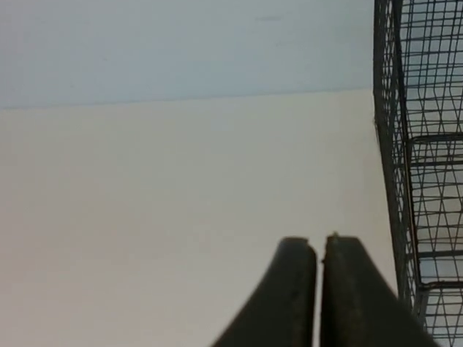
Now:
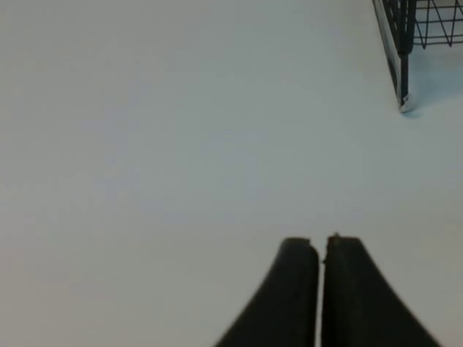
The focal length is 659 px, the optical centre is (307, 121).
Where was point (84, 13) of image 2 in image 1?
[143, 224]
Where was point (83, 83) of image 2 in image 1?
[142, 315]
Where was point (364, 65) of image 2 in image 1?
hidden
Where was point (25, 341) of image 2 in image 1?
out of view
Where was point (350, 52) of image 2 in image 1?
hidden
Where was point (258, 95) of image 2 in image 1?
out of view
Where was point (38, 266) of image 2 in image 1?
out of view
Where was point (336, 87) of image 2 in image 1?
hidden
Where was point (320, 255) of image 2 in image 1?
on the gripper
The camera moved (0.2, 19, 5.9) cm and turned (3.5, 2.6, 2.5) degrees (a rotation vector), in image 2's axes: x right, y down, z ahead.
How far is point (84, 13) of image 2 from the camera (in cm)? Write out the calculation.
Match in image 1: (143, 224)
Lens distortion: small
Without the rotation = (143, 224) rotated by (-3.5, -2.6, -2.5) degrees = (114, 275)
Disparity in y = 275 - 13 = 262 px
Pixels from centre = 275 - 121 = 154 px
Depth = (focal length * move down - pixels from centre * move ahead) / disparity = (659 * 19 - 154 * 5.9) / 262 = (12521 - 908.6) / 262 = 11612.4 / 262 = 44.3 cm
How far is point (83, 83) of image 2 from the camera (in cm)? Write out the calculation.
Match in image 1: (142, 315)
Lens distortion: small
Without the rotation = (142, 315) rotated by (-3.5, -2.6, -2.5) degrees = (116, 370)
Disparity in y = 370 - 83 = 287 px
Pixels from centre = 370 - 121 = 249 px
Depth = (focal length * move down - pixels from centre * move ahead) / disparity = (659 * 19 - 249 * 5.9) / 287 = (12521 - 1469.1) / 287 = 11051.9 / 287 = 38.5 cm
